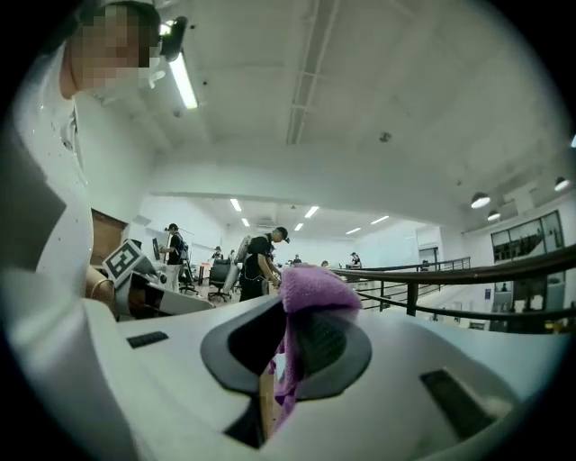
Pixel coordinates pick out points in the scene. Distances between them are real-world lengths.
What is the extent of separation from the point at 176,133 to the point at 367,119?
12.460 feet

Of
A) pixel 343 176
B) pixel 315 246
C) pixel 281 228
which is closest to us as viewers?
pixel 281 228

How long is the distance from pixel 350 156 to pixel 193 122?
3.324 m

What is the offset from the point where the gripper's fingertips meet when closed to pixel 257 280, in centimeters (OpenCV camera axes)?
(-43.5, 68.5, 169.5)

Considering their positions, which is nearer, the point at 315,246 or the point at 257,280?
the point at 257,280

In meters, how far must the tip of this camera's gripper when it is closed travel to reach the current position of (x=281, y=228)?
2.068

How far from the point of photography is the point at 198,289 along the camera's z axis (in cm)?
352.1

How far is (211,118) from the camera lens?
189.1 centimetres

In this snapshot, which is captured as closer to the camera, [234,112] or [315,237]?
[234,112]

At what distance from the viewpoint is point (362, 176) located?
263.5cm

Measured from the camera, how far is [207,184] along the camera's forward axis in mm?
2178

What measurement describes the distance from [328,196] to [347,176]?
696 millimetres

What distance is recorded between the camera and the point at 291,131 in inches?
88.29

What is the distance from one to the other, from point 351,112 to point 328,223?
3.790 metres

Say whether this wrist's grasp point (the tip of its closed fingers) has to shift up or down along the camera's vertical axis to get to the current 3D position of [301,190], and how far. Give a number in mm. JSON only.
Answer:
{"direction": "up", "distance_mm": 738}

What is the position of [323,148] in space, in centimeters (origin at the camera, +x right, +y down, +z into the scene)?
(74.0, -172.8, 265.0)

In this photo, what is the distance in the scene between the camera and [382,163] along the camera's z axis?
2698 mm

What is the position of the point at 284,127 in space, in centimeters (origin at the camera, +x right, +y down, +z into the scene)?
(-8.6, -188.9, 221.1)

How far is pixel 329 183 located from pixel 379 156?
156.1cm

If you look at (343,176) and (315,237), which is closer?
(343,176)

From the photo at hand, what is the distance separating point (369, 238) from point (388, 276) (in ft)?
16.911

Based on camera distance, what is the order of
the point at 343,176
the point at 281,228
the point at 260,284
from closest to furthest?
the point at 260,284 < the point at 281,228 < the point at 343,176

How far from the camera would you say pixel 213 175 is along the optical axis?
7.322 feet

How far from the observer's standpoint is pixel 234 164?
2.337 m

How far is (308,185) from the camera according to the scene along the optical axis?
246.0 centimetres

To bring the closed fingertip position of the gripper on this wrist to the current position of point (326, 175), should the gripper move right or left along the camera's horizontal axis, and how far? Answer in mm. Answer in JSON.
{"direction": "right", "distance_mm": 739}

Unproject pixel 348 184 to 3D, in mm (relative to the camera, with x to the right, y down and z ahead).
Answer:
(1215, -895, 2579)
